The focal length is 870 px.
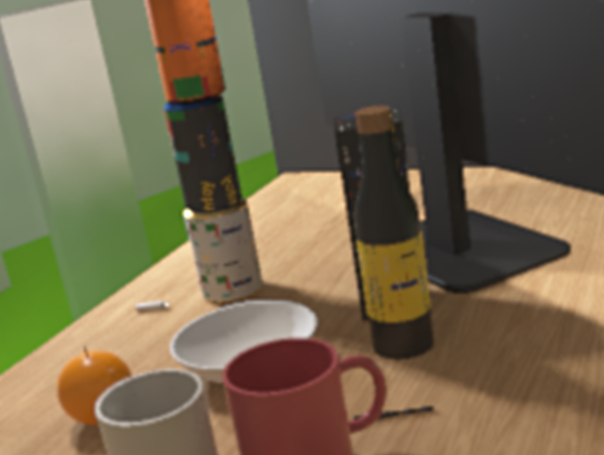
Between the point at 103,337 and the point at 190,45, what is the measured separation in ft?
1.090

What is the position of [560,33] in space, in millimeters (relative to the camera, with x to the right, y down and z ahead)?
(234, -175, 790)

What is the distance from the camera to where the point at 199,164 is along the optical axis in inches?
37.39

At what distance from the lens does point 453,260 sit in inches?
39.10

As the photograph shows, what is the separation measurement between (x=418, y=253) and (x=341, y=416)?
8.11 inches

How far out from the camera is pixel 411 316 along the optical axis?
2.617ft

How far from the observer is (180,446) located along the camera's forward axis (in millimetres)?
605

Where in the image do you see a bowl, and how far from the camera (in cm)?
[236,334], 89.3 cm

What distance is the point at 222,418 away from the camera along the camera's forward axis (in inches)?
30.03

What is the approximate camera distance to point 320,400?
2.010ft

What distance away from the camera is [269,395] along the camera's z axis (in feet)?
1.972

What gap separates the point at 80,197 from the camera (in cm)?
238.3

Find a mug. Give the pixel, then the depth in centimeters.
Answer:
(162, 451), 60.0 centimeters

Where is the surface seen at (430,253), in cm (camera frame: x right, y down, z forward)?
(15.1, 3.1, 102.5)

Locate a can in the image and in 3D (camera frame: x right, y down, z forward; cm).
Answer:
(225, 253), at (-8.6, 2.9, 98.2)

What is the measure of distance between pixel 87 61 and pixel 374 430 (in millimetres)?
1926
